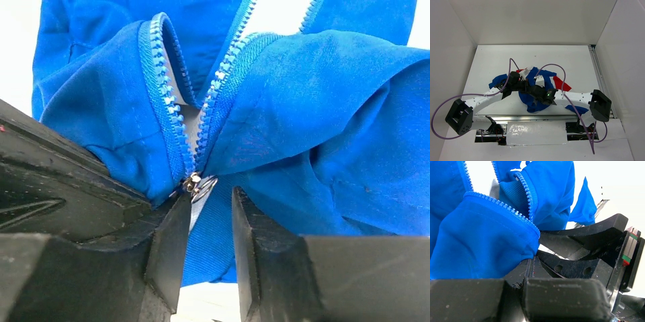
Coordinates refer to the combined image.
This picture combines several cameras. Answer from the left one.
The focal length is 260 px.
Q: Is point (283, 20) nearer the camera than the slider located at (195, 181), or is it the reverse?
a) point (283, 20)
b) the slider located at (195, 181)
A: b
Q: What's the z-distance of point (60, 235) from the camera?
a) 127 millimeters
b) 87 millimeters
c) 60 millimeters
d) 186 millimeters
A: b
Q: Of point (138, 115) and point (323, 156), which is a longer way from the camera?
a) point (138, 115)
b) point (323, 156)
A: b
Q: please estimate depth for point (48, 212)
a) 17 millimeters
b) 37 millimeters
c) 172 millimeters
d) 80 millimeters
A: d
